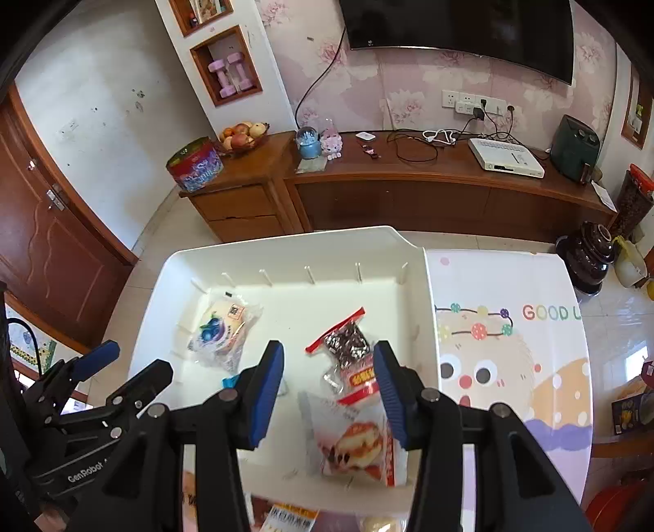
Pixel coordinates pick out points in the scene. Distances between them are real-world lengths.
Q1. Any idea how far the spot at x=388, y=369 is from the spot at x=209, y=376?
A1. approx. 27.4 cm

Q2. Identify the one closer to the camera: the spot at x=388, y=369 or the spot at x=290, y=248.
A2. the spot at x=388, y=369

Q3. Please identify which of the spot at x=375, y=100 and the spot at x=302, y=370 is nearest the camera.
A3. the spot at x=302, y=370

